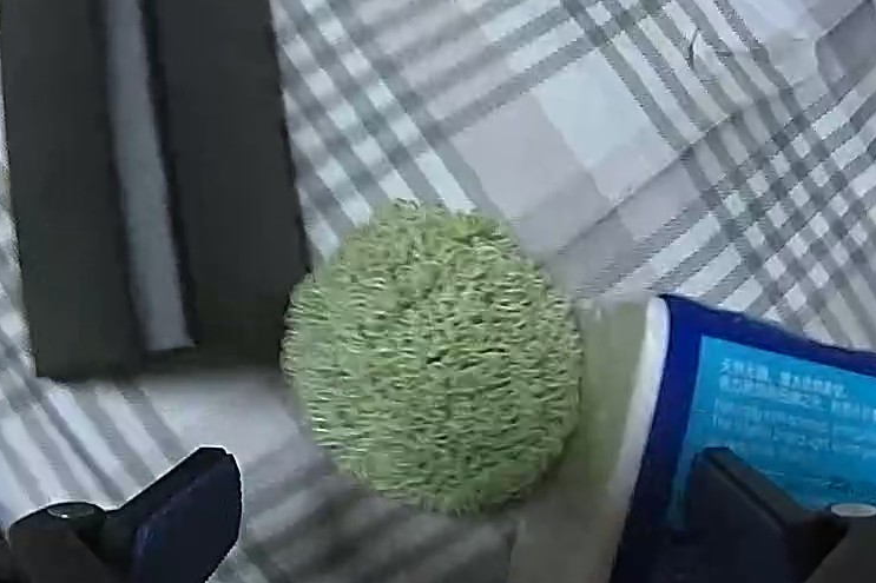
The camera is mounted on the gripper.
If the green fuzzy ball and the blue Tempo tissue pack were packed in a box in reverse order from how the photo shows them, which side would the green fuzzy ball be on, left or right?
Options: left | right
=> right
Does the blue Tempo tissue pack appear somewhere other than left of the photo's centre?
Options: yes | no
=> yes
